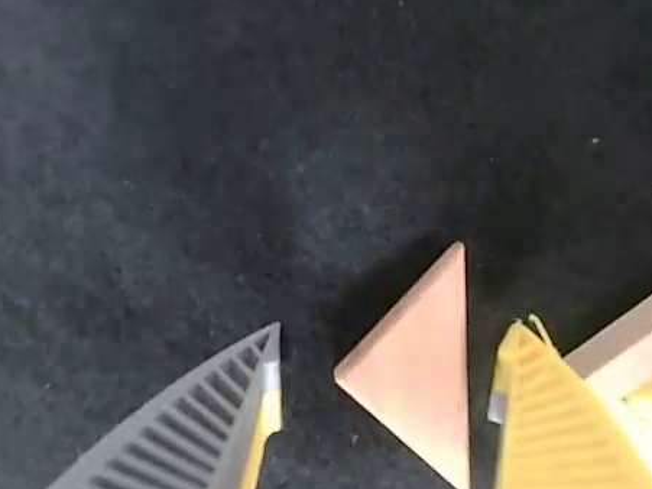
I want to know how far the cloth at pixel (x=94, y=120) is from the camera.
Approximately 130 mm.

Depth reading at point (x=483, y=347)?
Close to 148 mm.

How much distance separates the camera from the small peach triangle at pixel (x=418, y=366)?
Estimated at 142 mm.

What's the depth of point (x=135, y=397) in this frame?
Close to 155 mm.

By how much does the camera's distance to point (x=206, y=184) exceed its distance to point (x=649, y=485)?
It's 48 mm farther away.

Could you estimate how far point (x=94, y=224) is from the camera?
The depth is 139 mm.

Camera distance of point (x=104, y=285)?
The camera is 145 mm from point (x=104, y=285).

